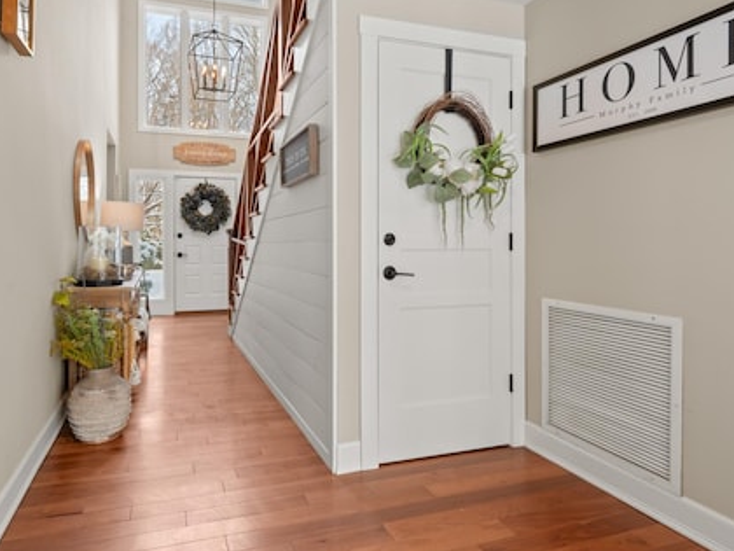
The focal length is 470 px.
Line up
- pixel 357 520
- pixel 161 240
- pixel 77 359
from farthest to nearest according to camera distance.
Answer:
pixel 161 240 > pixel 77 359 > pixel 357 520

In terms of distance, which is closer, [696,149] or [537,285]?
[696,149]

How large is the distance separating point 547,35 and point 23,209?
2.65 metres

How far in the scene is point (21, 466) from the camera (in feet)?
5.96

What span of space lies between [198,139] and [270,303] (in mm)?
4140

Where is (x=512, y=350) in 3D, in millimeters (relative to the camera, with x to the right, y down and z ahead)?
(745, 391, 2658)

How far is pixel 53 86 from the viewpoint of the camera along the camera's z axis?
90.3 inches

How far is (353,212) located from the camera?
2231 mm

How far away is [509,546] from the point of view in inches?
71.2

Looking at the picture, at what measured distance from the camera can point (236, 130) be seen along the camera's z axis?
6681mm

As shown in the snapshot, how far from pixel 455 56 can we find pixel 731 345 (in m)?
1.67

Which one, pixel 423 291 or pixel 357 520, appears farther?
pixel 423 291

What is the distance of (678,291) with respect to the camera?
1.98 m

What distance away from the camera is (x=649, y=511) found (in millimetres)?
2089

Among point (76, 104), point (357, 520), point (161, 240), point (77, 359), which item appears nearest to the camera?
point (357, 520)

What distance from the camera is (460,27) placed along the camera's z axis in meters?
2.45

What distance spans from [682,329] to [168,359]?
3.61 metres

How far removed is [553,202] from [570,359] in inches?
30.2

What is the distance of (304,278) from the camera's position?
2586 millimetres

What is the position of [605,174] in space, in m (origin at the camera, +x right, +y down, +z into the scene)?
(1.02, -0.45, 2.22)

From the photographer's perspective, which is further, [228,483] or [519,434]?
[519,434]

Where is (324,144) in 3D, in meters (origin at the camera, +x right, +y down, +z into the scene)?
(-0.22, -0.64, 2.25)

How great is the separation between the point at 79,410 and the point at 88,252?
1030 mm
